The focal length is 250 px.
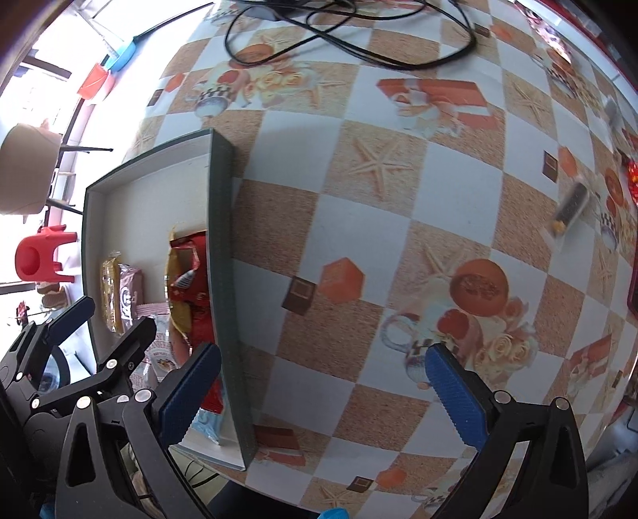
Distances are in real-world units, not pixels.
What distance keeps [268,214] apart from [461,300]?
0.19 meters

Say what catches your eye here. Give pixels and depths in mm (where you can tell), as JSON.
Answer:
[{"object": "patterned tablecloth", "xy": [398, 239], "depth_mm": 197}, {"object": "dark loose snack bar", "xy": [570, 203]}, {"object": "box wall", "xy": [223, 279], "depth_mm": 206}]

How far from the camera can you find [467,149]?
175 mm

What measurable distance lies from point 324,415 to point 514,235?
0.845ft

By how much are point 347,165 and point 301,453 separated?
0.31m

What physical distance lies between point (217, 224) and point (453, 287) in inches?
8.29

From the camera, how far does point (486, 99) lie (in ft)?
0.53

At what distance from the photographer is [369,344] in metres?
0.21

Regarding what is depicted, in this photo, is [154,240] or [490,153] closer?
[490,153]

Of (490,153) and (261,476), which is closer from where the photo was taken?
(490,153)

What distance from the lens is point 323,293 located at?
21.1 centimetres

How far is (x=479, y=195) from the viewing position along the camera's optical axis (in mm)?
178

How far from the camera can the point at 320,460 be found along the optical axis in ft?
0.74

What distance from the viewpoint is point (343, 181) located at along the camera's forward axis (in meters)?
0.20

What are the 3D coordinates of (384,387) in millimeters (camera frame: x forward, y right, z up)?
(207, 62, -106)

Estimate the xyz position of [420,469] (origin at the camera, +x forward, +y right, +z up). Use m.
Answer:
(0.204, 0.122, -0.232)

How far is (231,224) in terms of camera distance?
22.1cm
